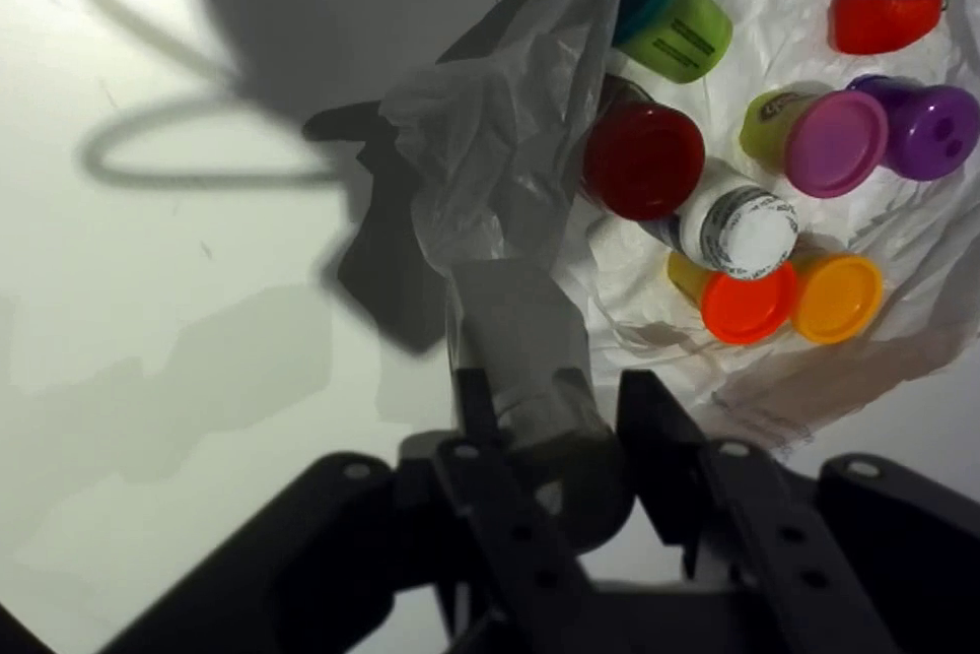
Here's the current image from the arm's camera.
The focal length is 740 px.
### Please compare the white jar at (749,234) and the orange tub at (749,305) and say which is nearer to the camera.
That's the white jar.

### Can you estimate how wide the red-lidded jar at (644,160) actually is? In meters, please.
Somewhere near 0.045 meters.

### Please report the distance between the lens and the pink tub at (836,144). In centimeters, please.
About 36.0 centimeters.

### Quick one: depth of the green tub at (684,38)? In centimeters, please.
Around 33.5 centimeters.

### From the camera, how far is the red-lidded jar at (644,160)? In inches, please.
Its depth is about 11.0 inches.

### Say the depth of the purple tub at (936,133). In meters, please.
I'd say 0.364 meters.

